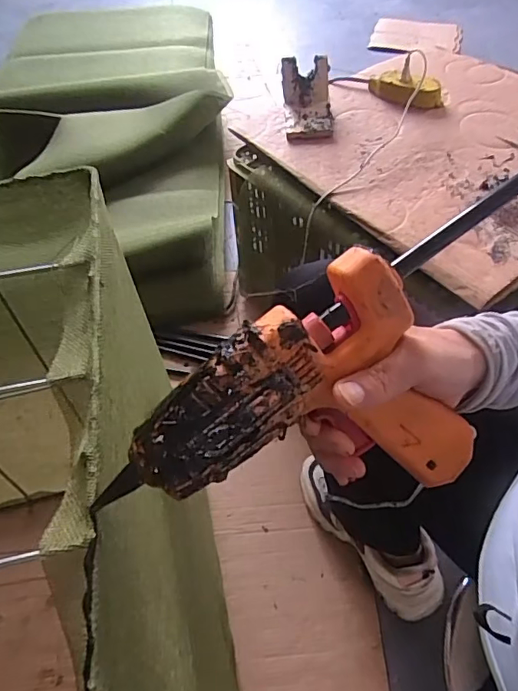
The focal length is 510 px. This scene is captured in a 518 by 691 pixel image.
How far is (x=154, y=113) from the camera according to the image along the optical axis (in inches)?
51.55

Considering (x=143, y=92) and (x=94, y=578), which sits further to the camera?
(x=143, y=92)

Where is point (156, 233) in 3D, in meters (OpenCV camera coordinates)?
(-0.202, -0.242, 1.047)

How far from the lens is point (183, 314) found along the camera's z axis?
1046 mm

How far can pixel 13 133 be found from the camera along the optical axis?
127.2 centimetres

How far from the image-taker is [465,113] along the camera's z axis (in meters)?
0.85

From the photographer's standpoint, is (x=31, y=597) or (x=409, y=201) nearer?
(x=409, y=201)

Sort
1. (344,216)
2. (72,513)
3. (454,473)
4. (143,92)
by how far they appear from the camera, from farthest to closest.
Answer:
1. (143,92)
2. (344,216)
3. (454,473)
4. (72,513)

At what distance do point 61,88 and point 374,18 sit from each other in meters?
1.29

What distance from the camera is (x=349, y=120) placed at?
2.847ft

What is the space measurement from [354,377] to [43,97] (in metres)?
1.38

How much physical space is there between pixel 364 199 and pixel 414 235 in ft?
0.34

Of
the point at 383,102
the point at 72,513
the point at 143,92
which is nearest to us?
the point at 72,513

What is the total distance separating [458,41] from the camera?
1.73 meters

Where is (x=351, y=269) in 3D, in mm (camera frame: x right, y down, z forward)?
(48, -41, 253)

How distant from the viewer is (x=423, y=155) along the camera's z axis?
787mm

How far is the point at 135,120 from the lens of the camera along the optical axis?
4.309ft

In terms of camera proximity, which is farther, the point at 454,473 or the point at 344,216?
the point at 344,216

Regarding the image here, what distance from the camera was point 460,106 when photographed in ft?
2.84

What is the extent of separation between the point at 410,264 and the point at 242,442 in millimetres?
130

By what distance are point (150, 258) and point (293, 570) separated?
0.61 metres

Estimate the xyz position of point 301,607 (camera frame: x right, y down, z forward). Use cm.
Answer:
(6.5, 35.2, 75.3)

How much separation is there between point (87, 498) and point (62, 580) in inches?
1.45
